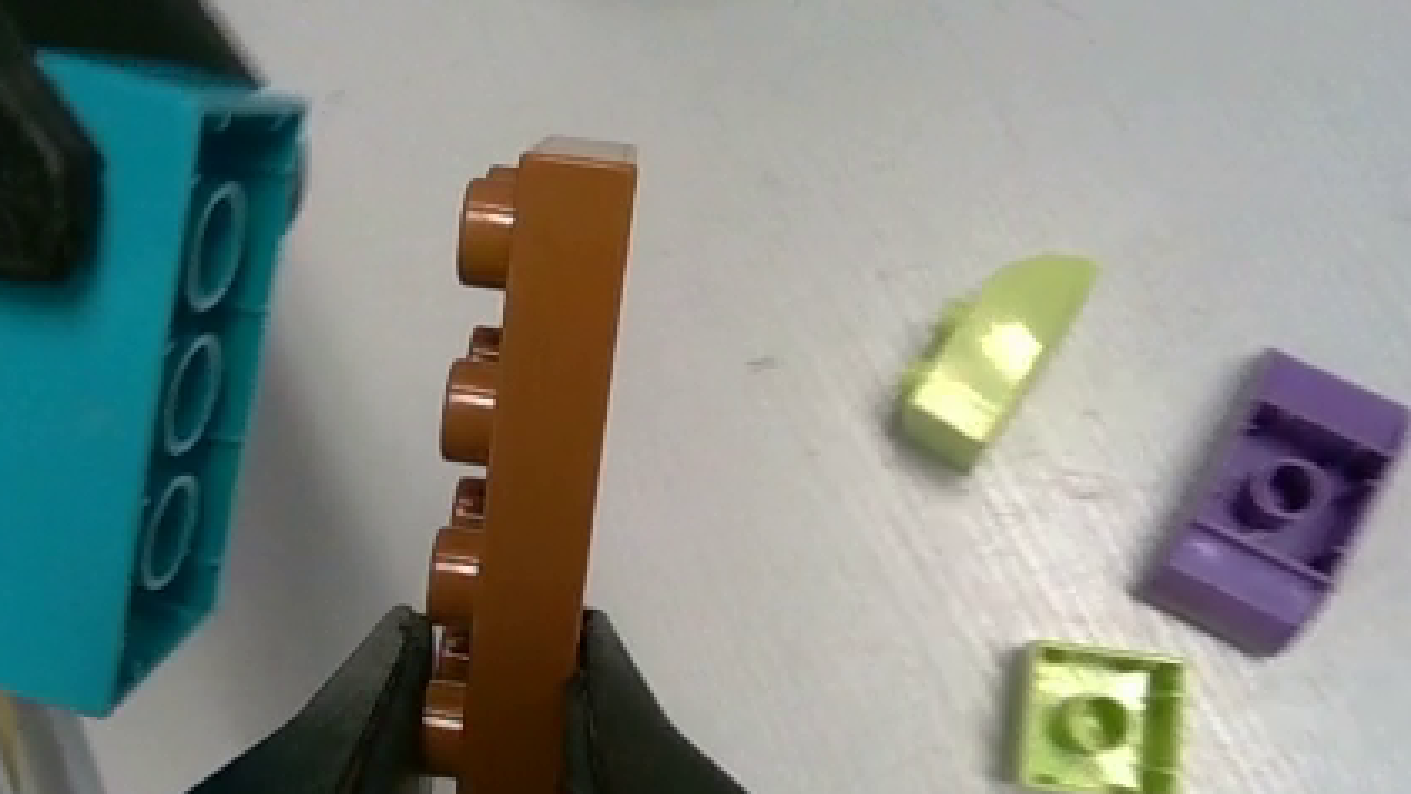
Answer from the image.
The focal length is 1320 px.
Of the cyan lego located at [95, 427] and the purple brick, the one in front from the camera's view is the cyan lego.
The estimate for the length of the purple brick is 6.0 cm.
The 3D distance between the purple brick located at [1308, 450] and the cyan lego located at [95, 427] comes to 26.1 cm.
